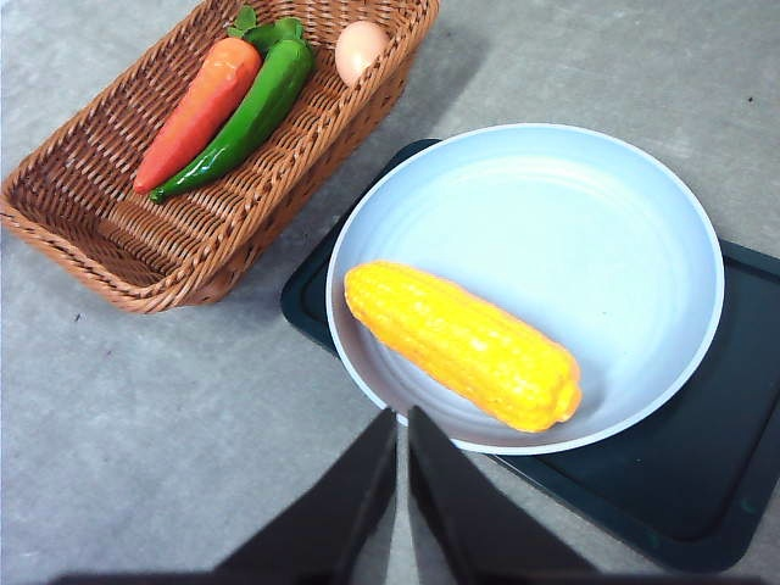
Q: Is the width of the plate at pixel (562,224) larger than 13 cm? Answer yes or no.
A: Yes
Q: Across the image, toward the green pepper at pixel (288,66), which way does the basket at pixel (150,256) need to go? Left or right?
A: Right
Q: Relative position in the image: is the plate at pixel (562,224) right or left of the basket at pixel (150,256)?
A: Right
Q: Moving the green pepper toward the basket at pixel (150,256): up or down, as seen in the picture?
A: Down
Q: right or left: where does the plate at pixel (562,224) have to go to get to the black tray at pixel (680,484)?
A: Right
